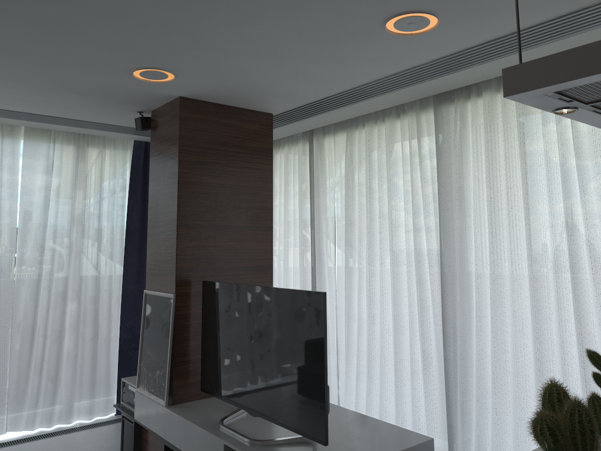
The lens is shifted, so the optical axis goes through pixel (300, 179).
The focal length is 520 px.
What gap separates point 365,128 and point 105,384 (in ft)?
10.7

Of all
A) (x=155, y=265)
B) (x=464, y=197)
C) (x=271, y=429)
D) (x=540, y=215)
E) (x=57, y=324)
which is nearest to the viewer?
(x=271, y=429)

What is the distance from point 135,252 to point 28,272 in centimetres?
93

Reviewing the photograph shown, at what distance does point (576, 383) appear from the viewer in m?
2.84

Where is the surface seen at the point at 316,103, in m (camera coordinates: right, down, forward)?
(0.12, -0.55, 3.77)

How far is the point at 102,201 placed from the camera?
4.80 meters

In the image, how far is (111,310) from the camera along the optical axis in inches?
189

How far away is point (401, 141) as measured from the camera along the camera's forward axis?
4013mm

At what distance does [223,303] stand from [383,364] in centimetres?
145

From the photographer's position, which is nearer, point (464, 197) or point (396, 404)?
point (464, 197)

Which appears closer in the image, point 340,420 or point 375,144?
point 340,420

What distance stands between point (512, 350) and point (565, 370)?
318 mm

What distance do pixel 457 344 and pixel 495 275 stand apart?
1.92 ft

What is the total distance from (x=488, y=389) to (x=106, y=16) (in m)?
3.05

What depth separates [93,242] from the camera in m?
4.76

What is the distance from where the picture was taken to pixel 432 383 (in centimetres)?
358

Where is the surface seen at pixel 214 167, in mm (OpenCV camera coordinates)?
(-615, -87, 3708)

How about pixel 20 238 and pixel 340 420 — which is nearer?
pixel 340 420

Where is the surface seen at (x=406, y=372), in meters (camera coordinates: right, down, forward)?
(0.77, 1.41, 3.79)

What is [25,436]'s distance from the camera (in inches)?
166

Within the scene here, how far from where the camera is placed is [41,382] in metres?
4.37

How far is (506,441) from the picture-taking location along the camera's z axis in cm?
312

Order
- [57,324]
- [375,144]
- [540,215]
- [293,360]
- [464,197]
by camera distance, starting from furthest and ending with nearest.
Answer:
1. [57,324]
2. [375,144]
3. [464,197]
4. [540,215]
5. [293,360]
